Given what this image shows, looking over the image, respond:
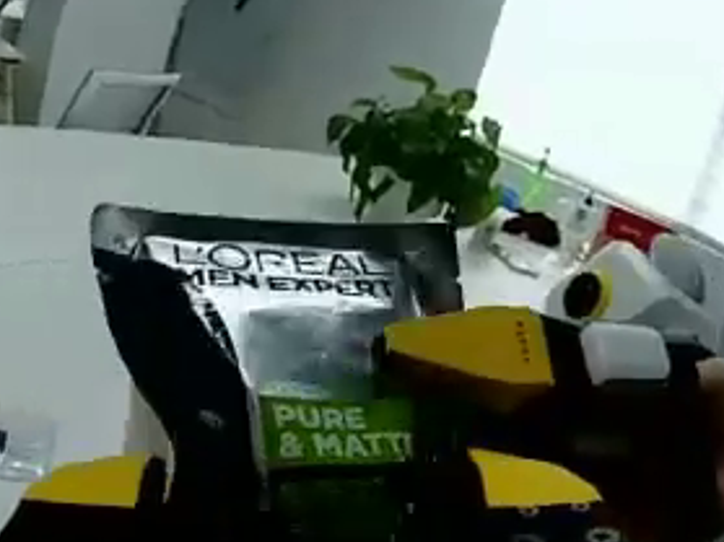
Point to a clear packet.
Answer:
(6, 442)

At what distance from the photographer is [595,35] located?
2244 mm

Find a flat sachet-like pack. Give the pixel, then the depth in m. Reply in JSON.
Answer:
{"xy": [281, 343], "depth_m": 0.127}

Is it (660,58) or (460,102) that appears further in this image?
(660,58)

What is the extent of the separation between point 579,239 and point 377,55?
5.673 ft

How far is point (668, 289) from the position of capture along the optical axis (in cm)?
21.9

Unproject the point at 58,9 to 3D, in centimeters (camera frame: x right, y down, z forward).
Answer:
(-157.3, -134.1, 230.2)

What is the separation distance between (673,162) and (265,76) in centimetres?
243.8

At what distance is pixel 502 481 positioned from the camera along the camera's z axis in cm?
9.7

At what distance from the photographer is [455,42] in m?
2.616

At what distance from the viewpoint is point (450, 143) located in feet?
3.468

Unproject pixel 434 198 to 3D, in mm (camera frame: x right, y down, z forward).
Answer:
(143, -141, 1065)

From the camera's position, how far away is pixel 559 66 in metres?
2.368

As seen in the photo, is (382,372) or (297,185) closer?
(382,372)

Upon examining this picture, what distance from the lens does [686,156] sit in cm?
209.7

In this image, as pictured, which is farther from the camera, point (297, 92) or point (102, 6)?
point (297, 92)

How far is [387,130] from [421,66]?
1.868m

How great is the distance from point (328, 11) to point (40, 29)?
1693 millimetres

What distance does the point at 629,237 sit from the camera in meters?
1.345

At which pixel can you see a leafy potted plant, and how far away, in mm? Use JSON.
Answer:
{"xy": [419, 143], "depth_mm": 1033}
